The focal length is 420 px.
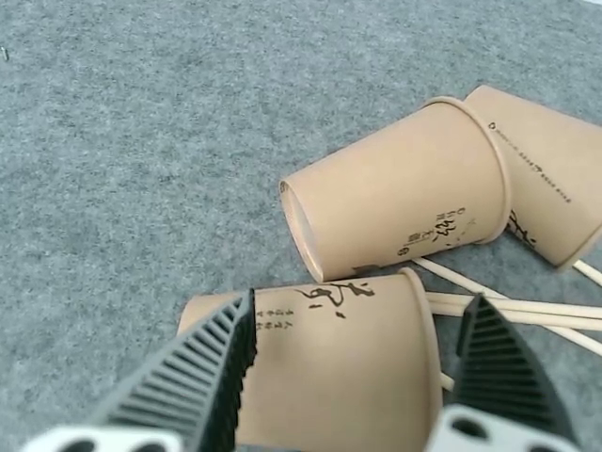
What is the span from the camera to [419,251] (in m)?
0.184

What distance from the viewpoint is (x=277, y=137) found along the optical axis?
0.814 ft

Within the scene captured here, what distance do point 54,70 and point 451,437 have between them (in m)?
0.284

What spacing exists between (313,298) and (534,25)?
305 mm

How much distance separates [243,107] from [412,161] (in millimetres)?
124

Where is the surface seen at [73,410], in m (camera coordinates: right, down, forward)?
(-0.090, 0.073, 0.171)

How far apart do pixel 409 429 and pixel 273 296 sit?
6.0cm

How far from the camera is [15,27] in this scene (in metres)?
0.270

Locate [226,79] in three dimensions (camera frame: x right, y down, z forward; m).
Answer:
(-0.046, -0.092, 0.266)

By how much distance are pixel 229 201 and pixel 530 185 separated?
0.144 m

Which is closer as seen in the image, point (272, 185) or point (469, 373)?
point (469, 373)

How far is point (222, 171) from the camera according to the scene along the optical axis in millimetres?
233

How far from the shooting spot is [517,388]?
85 millimetres

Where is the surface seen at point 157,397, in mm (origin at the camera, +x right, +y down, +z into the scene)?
(-28, 34, 84)

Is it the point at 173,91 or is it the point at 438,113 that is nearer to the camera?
the point at 438,113

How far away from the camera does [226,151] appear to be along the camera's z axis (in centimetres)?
24.0

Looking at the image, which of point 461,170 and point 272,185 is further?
point 272,185

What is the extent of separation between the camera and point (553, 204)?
0.617 ft

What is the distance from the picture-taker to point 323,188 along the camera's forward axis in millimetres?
172

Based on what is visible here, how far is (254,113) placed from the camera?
255mm

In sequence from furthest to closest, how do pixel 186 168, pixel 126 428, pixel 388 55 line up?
pixel 388 55 > pixel 186 168 > pixel 126 428

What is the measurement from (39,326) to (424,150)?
0.593 feet

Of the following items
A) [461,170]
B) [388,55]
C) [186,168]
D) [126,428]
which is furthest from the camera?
[388,55]
